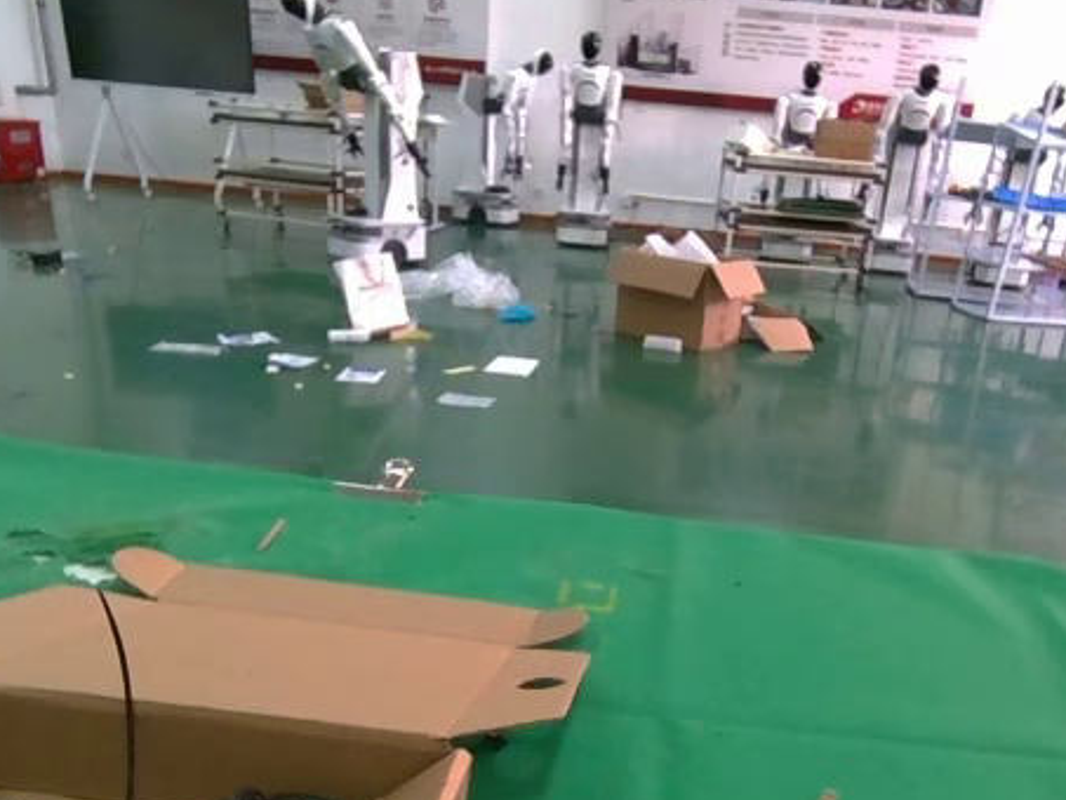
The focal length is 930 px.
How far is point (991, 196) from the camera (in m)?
5.31
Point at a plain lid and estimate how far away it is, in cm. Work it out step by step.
Location: (170, 580)
Edge pixels: (117, 569), (575, 635)
Size in pixels = sqrt((575 - 117)**2 + (635 - 569)**2) = 463 px
Actual size ~ 29.2 cm
Distance = focal length * actual size / size in pixels = 930 * 29.2 / 463 = 58.7 cm
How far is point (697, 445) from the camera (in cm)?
326.7
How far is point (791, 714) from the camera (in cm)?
52.1
